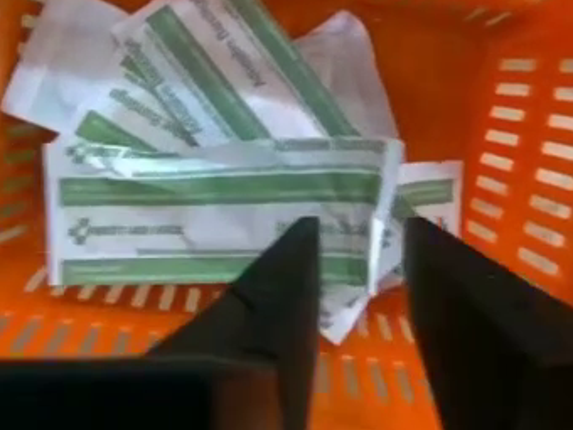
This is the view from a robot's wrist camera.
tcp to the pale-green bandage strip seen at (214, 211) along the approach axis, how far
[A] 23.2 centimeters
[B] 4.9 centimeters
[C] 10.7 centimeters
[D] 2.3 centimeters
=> [D] 2.3 centimeters
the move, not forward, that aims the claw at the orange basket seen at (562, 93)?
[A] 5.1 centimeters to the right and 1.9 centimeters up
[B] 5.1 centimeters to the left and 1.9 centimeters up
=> [A] 5.1 centimeters to the right and 1.9 centimeters up
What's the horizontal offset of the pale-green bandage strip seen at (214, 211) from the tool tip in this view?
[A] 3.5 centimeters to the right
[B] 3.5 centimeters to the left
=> [B] 3.5 centimeters to the left
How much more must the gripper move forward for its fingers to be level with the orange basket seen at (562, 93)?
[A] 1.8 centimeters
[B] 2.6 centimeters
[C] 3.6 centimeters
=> [C] 3.6 centimeters
